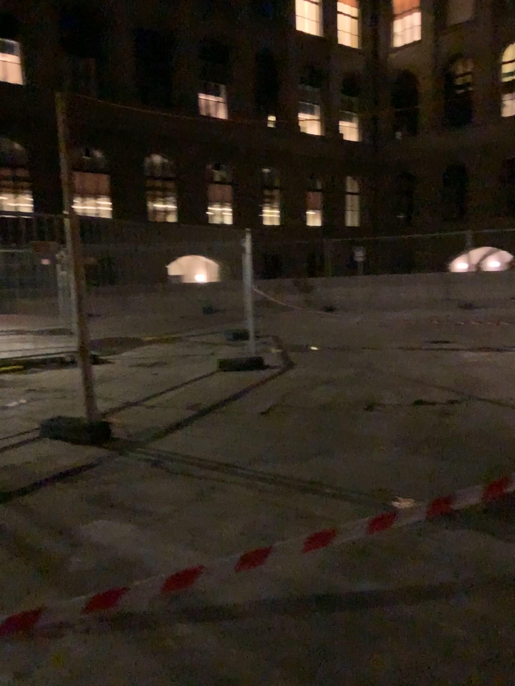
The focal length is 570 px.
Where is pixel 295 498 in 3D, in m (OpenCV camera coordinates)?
(0.24, 1.01, 3.55)

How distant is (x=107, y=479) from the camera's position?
13.0 ft

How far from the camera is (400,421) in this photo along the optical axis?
4.95 metres

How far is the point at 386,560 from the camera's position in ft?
9.04

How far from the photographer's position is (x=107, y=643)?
7.31 ft

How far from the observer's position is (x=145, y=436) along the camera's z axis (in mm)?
4902

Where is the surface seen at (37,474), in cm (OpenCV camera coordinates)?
(-156, 99, 408)

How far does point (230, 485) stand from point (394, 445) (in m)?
1.35

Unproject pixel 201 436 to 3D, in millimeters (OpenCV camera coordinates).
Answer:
(-471, 866, 4879)

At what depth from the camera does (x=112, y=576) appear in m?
2.72

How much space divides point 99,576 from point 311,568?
1.01 m

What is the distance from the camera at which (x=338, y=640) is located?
85.1 inches

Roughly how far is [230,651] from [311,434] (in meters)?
2.73

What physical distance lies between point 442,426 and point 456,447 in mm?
487

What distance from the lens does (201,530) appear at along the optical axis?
3.15 m

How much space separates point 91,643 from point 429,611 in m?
1.35

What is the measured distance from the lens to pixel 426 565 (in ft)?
8.81
